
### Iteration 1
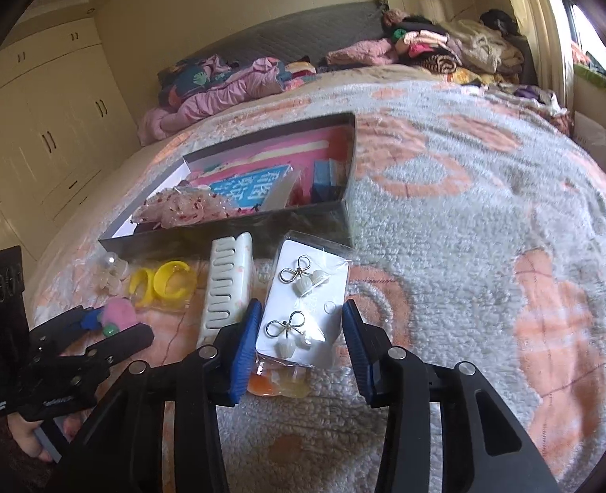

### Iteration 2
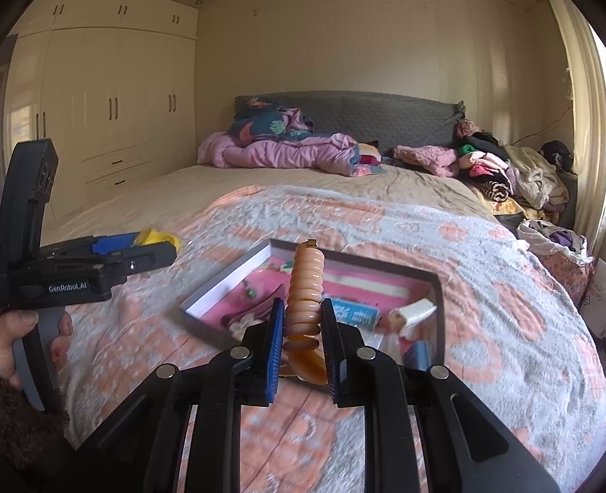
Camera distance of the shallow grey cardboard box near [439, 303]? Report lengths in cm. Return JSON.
{"estimate_cm": 28.5}
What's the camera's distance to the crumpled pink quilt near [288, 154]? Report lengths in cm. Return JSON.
{"estimate_cm": 137.5}
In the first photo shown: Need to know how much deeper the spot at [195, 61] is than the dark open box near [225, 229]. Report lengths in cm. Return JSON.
{"estimate_cm": 108.6}
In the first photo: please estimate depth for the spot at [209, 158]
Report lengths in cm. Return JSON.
{"estimate_cm": 37.4}
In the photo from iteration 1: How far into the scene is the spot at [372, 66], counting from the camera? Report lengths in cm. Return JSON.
{"estimate_cm": 115.8}
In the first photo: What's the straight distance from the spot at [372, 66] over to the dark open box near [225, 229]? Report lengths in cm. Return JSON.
{"estimate_cm": 156.1}
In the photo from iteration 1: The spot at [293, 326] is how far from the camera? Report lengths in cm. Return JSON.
{"estimate_cm": 10.9}
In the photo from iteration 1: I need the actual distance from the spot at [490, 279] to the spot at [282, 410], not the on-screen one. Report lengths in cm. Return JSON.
{"estimate_cm": 13.4}
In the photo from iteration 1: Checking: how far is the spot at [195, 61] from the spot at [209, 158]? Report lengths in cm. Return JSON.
{"estimate_cm": 159.1}
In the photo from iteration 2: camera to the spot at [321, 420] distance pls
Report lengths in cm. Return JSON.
{"estimate_cm": 18.4}
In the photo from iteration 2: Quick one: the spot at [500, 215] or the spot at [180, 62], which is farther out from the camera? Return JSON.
{"estimate": "spot at [180, 62]"}
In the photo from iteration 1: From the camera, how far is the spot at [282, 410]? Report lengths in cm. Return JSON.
{"estimate_cm": 10.1}
